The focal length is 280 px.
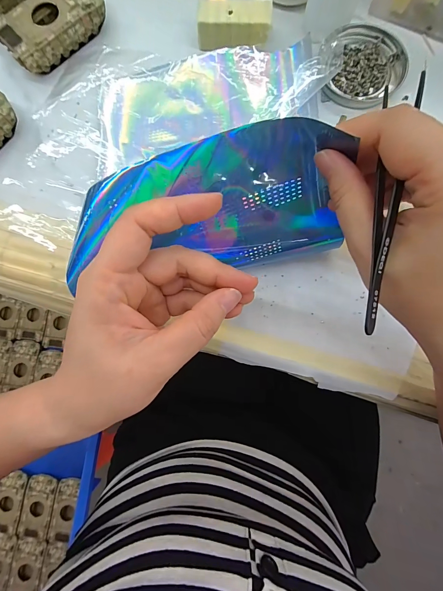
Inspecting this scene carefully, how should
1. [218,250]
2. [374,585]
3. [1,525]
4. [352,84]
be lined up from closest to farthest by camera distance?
[218,250]
[352,84]
[1,525]
[374,585]

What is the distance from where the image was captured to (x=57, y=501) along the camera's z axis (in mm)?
470

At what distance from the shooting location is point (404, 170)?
119 millimetres

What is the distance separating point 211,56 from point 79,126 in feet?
0.43

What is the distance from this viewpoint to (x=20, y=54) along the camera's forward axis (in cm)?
23.9

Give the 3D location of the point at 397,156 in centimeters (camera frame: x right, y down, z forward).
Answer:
(7.6, -6.0, 11.9)

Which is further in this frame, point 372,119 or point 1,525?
point 1,525

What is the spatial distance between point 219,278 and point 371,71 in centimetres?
26.2

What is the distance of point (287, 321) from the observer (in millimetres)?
232

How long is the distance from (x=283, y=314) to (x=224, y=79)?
20.7 cm

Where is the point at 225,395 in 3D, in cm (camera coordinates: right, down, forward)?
(0.7, 15.9, 44.3)

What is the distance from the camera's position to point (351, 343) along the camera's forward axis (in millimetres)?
228

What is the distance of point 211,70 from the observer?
24.1 centimetres

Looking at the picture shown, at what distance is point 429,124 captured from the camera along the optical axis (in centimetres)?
11.1

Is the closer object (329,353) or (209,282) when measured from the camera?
(209,282)

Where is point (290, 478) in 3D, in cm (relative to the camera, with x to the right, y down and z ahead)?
(7.5, 19.9, 30.1)

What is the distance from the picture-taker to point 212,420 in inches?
16.53

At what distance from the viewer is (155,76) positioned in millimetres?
246

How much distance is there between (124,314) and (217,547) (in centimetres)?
17.2

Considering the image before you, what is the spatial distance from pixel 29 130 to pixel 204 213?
0.23m

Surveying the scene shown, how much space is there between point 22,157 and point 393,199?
30.2cm

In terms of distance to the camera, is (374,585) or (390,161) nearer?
(390,161)

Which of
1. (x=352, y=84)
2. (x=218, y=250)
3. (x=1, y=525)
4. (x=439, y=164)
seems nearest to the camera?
(x=439, y=164)
